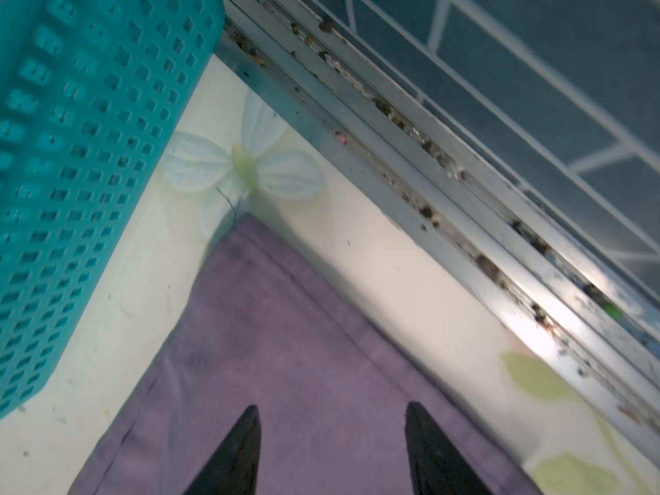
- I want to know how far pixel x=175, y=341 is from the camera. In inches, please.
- ~7.3 in
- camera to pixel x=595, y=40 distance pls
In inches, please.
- ~3.7 in
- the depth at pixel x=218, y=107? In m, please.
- ~0.184 m
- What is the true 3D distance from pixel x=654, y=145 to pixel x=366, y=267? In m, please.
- ~0.128 m
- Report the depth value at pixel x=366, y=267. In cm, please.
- ~17.1 cm
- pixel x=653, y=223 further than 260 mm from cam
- Nope
